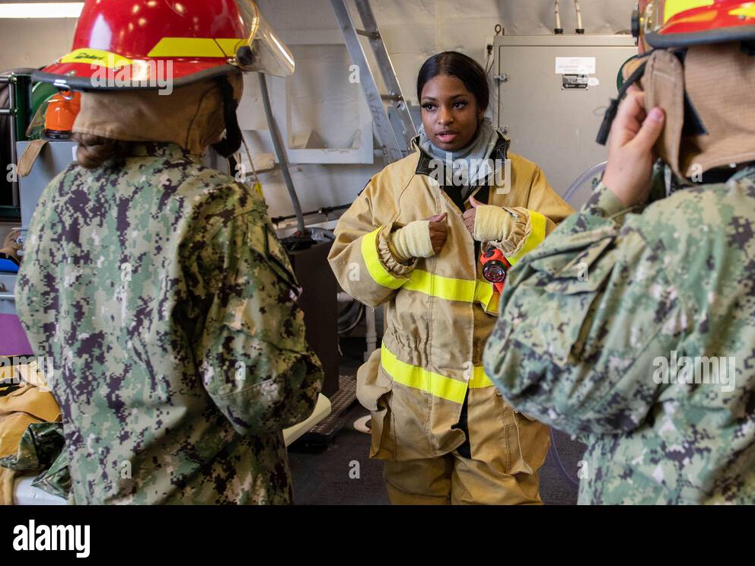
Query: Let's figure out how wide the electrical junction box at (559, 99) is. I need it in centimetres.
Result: 43.9
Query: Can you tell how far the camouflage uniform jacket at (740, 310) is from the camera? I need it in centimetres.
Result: 102.9
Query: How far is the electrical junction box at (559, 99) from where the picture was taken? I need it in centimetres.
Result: 346.5
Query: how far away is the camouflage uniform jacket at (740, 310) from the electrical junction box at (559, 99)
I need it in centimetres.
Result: 249.0
